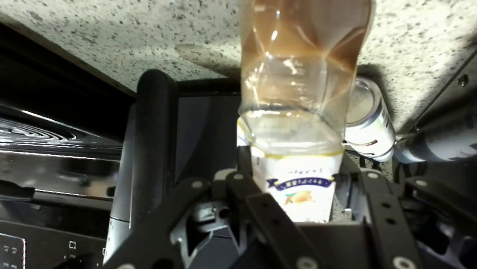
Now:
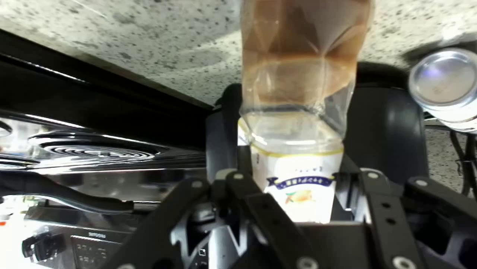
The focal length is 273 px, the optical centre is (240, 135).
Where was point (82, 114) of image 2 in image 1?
out of view
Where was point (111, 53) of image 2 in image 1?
[17, 9]
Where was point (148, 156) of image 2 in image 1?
[60, 140]
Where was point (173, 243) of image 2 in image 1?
on the gripper
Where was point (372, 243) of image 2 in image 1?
on the gripper
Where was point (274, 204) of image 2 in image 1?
on the gripper
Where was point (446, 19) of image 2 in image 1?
hidden
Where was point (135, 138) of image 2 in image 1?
[40, 112]
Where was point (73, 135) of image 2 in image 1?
out of view
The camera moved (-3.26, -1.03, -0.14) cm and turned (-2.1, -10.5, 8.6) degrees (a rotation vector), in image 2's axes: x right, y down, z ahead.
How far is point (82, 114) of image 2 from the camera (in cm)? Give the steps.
In image 1: out of view, so can't triangulate
Depth ≈ 25.7 cm
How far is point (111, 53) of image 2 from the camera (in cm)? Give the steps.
In image 1: (17, 9)
Lens distortion: small
With the camera's turn undone = (17, 9) rotated by (2.1, 10.5, -8.6) degrees = (73, 41)
Shift in x = 73 - 111 = -38 px
Pixels from centre = 73 - 240 = -167 px
Depth = (focal length × move right - pixels from centre × move ahead) / shift = (273 × (-3.26) - (-167) × (-0.14)) / (-38) = (-889.98 - 23.38) / (-38) = -913.36 / (-38) = 24.0 cm
